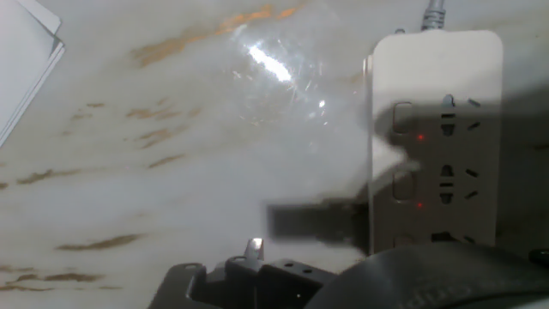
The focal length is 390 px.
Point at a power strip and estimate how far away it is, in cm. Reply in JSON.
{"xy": [435, 68], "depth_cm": 22.9}
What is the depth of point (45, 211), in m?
0.299
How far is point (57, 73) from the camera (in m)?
0.280
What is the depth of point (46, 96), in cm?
28.4
